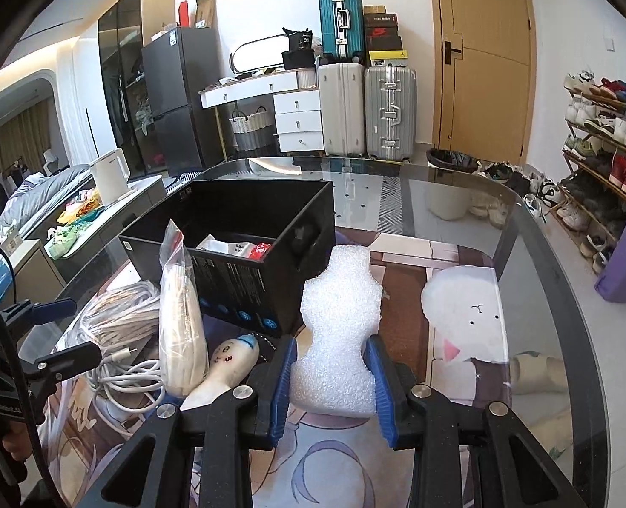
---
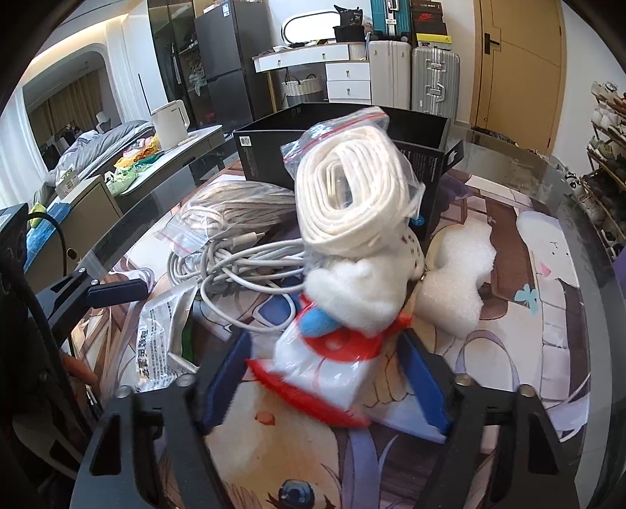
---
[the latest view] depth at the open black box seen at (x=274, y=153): 17.7 centimetres
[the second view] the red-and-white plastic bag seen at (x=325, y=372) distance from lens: 9.4 centimetres
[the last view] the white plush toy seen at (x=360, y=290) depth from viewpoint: 9.0 centimetres
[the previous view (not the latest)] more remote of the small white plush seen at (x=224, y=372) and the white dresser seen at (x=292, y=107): the white dresser
